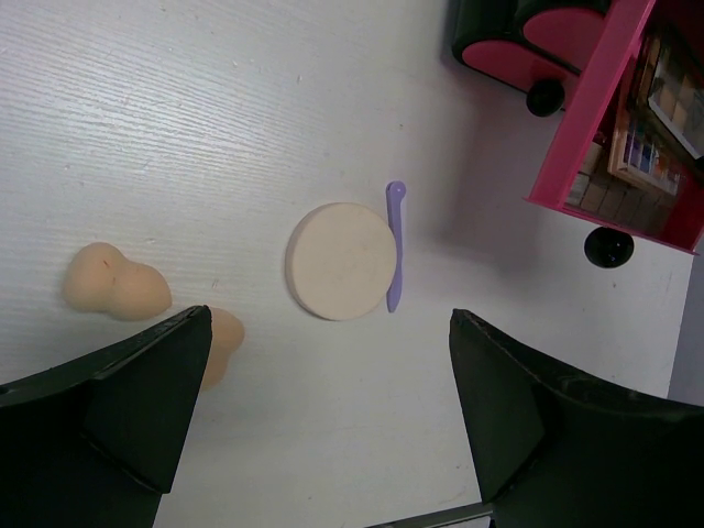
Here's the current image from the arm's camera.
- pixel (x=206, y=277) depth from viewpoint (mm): 285
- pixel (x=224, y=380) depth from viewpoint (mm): 300
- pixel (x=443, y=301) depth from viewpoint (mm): 385
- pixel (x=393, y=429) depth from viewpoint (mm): 376
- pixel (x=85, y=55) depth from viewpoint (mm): 238
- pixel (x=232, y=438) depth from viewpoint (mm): 308
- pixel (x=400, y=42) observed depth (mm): 332
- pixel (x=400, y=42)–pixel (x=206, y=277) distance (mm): 231
